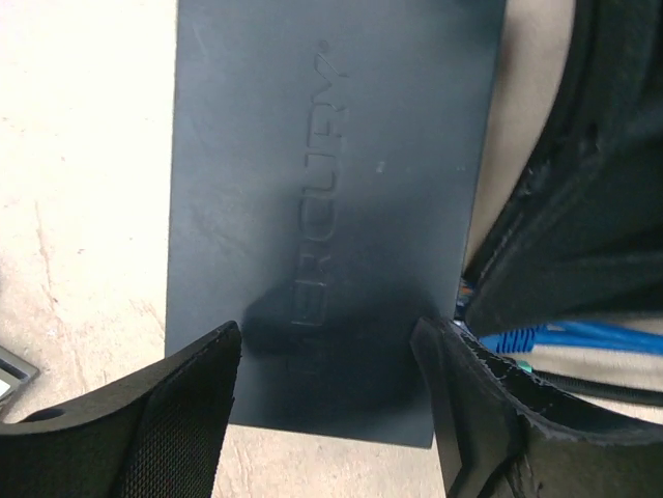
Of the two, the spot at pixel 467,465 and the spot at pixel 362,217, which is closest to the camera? The spot at pixel 467,465
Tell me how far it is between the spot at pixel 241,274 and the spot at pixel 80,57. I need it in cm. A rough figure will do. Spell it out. Ten centimetres
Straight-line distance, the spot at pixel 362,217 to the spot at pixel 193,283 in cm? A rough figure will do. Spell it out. Six centimetres
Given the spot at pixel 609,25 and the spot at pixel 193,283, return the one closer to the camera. The spot at pixel 609,25
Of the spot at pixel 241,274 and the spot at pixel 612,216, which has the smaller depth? The spot at pixel 612,216
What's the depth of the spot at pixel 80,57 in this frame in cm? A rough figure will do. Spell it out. Seventeen centimetres
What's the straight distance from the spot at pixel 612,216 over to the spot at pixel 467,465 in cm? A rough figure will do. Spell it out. Seven centimetres
